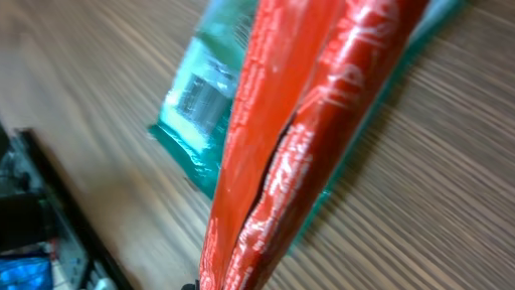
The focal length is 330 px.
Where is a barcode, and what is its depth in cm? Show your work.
Location: (201, 106)
Edges: (189, 119), (213, 87)
Size in pixels = √((213 − 189)² + (119 − 87)²) = 40 px
Physical size ≈ 2.8 cm
Distance = focal length × physical size / size in pixels = 330 × 2.8 / 40 = 23.1 cm
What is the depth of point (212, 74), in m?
0.211
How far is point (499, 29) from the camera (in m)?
0.129
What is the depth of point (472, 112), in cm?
13.8
